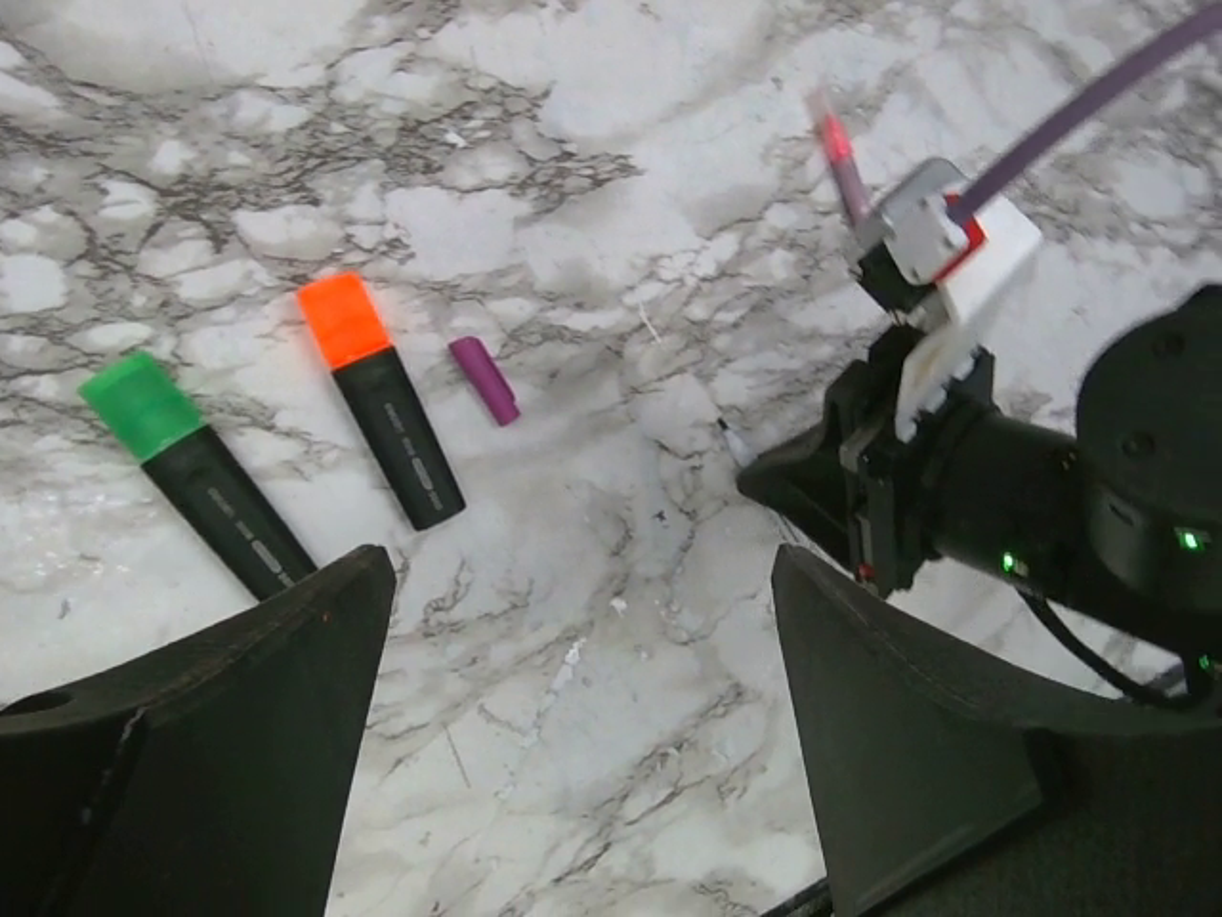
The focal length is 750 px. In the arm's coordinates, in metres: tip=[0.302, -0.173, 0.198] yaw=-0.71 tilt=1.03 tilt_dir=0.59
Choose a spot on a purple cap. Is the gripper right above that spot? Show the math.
Purple cap: pixel (484, 381)
Where the gripper would land: (421, 553)
Error right in the picture ~ 0.023 m
Error up in the picture ~ 0.073 m
Picture right, in the arm's axes = (cos(yaw), sin(yaw)) = (cos(-0.71), sin(-0.71)) = (0.758, -0.652)
Picture up, in the arm's axes = (-sin(yaw), cos(yaw)) = (0.652, 0.758)
Move = error right * picture right + error up * picture up = 0.023 * (0.758, -0.652) + 0.073 * (0.652, 0.758) = (0.065, 0.040) m
New position = tip + move = (0.302, -0.173) + (0.065, 0.040) = (0.367, -0.133) m
Distance to move = sqrt(0.065**2 + 0.040**2) = 0.076 m
Lined up (within 0.02 m)? 0.076 >= 0.02, so no
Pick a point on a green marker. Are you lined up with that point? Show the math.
Green marker: pixel (199, 476)
Where the gripper would land: (421, 553)
Error right in the picture ~ -0.083 m
Error up in the picture ~ 0.029 m
Picture right, in the arm's axes = (cos(yaw), sin(yaw)) = (cos(-0.71), sin(-0.71)) = (0.758, -0.652)
Picture up, in the arm's axes = (-sin(yaw), cos(yaw)) = (0.652, 0.758)
Move = error right * picture right + error up * picture up = -0.083 * (0.758, -0.652) + 0.029 * (0.652, 0.758) = (-0.044, 0.076) m
New position = tip + move = (0.302, -0.173) + (-0.044, 0.076) = (0.258, -0.097) m
Distance to move = sqrt((-0.044)**2 + 0.076**2) = 0.088 m
Lined up (within 0.02 m)? 0.088 >= 0.02, so no
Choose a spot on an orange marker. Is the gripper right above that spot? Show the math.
Orange marker: pixel (377, 398)
Where the gripper would land: (421, 553)
Error right in the picture ~ -0.022 m
Error up in the picture ~ 0.062 m
Picture right, in the arm's axes = (cos(yaw), sin(yaw)) = (cos(-0.71), sin(-0.71)) = (0.758, -0.652)
Picture up, in the arm's axes = (-sin(yaw), cos(yaw)) = (0.652, 0.758)
Move = error right * picture right + error up * picture up = -0.022 * (0.758, -0.652) + 0.062 * (0.652, 0.758) = (0.024, 0.061) m
New position = tip + move = (0.302, -0.173) + (0.024, 0.061) = (0.326, -0.112) m
Distance to move = sqrt(0.024**2 + 0.061**2) = 0.066 m
Lined up (within 0.02 m)? 0.066 >= 0.02, so no
